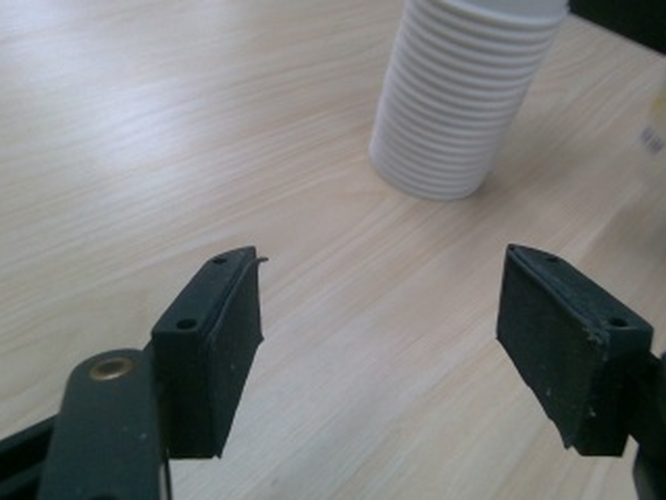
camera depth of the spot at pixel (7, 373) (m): 0.162
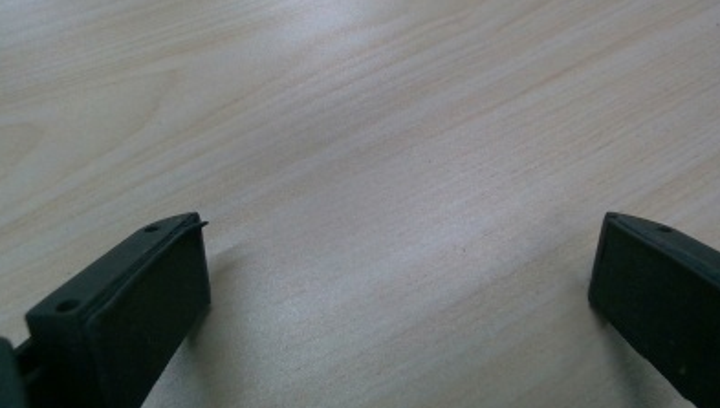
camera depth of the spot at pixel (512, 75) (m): 0.134
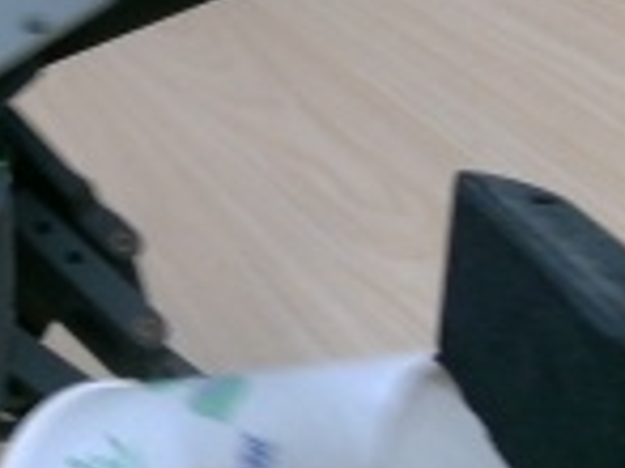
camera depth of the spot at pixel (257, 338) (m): 0.330
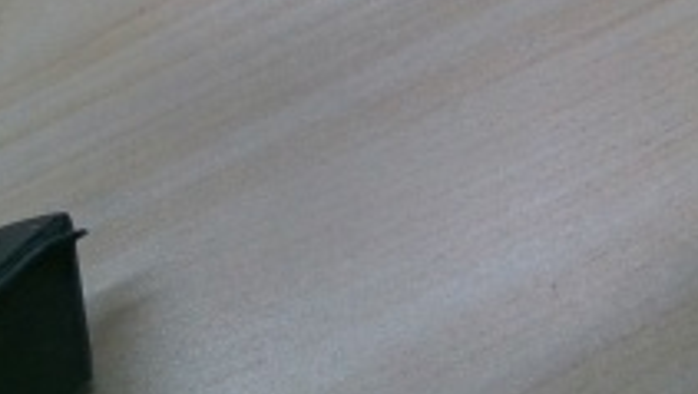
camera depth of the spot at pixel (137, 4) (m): 0.130
